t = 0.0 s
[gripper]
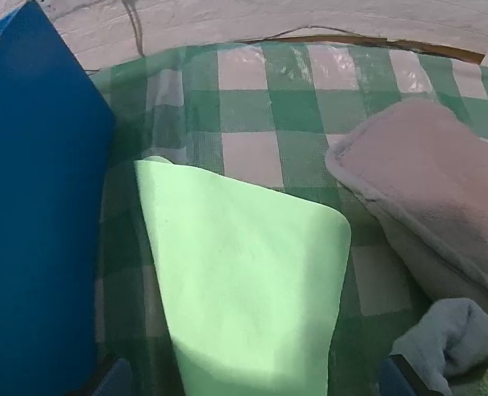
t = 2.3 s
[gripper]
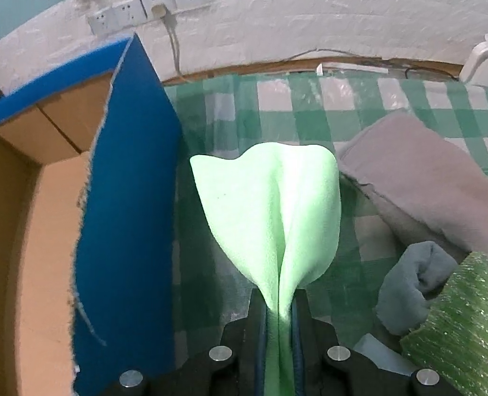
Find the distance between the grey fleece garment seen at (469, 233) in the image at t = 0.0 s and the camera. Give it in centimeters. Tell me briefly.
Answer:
Estimated at 12.9 centimetres.
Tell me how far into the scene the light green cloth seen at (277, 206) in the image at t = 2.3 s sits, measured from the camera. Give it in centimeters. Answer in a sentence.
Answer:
The light green cloth seen at (277, 206) in the image at t = 2.3 s sits about 13.0 centimetres away.
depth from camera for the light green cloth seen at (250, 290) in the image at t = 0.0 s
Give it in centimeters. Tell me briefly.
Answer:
13.6 centimetres or so.
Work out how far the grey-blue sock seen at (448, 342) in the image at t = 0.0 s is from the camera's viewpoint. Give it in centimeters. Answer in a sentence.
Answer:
I'd estimate 9.5 centimetres.
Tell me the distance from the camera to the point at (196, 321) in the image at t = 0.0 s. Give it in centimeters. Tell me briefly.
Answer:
Depth: 12.9 centimetres.
